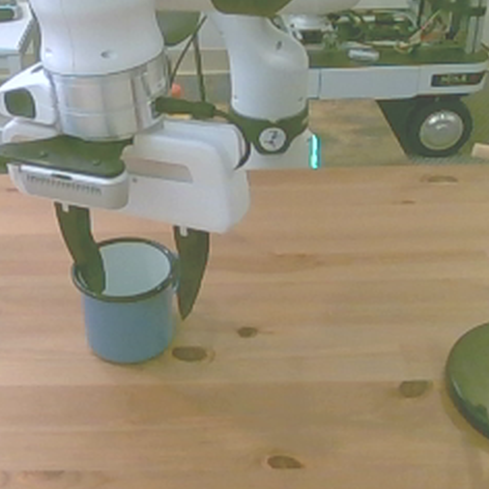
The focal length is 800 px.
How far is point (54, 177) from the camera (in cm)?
63.6
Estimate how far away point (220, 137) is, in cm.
55.3
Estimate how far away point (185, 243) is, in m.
0.619
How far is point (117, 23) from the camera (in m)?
0.520
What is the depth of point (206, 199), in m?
0.570
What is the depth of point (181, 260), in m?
0.625
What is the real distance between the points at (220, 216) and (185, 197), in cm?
2.9
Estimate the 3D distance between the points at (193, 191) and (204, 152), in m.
0.035
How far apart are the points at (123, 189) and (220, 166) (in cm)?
8.6
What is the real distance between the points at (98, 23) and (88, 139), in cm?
9.4
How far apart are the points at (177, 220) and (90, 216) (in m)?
0.108
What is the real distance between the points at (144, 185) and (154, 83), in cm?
7.8
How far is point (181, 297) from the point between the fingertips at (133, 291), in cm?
5.0
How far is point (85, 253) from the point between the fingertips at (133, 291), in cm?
5.2
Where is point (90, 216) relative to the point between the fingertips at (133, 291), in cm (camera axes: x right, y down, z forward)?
-3.6, -6.4, -1.2
